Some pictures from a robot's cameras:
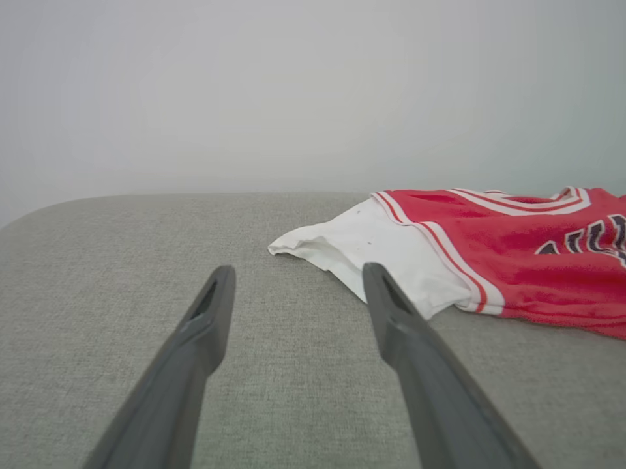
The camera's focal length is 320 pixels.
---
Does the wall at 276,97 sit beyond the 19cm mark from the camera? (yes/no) yes
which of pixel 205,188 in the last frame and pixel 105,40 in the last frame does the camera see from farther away That would be pixel 205,188 in the last frame.
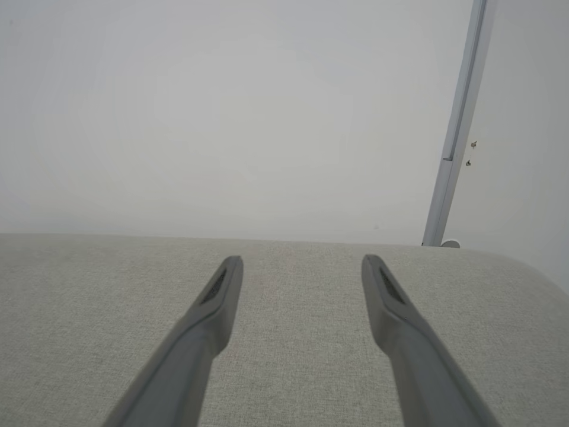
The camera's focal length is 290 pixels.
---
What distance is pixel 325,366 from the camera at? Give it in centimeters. Around 25.0cm.
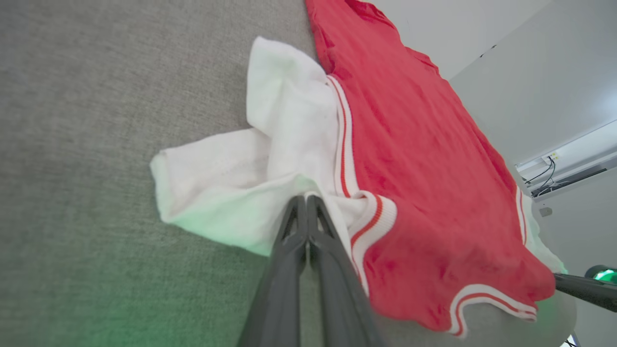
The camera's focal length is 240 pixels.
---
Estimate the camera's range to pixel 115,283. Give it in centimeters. Around 7.9cm.
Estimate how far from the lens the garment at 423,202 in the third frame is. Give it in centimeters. About 17.2cm from the camera.
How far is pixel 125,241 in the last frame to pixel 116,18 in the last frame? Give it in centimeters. It comes to 10.6cm.
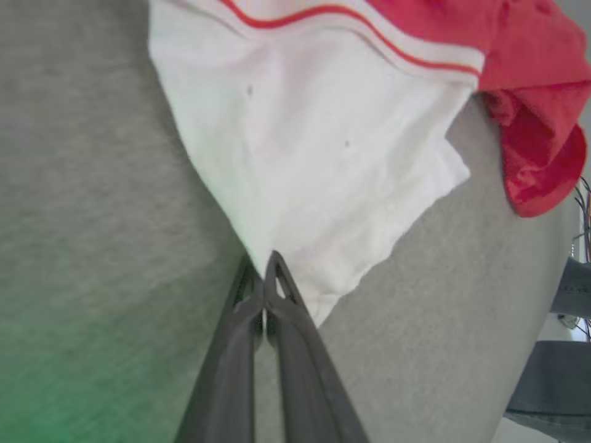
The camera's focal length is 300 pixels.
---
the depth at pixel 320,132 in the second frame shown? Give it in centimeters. It's roughly 53.4cm from the lens.
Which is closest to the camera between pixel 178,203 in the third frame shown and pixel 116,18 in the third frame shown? The closer one is pixel 178,203 in the third frame shown.
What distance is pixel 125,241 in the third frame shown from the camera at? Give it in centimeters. Roughly 8.3cm from the viewpoint.
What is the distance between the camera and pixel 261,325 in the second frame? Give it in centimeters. 29.0cm.
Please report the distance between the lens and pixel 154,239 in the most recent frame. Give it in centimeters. Somewhere near 8.7cm.
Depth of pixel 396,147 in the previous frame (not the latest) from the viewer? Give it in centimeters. It's about 18.2cm away.
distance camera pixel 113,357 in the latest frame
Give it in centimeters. Its depth is about 8.0cm.
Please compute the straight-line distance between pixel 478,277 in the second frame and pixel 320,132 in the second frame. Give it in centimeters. 34.0cm or so.
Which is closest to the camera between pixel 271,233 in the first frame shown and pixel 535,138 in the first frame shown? Pixel 271,233 in the first frame shown.
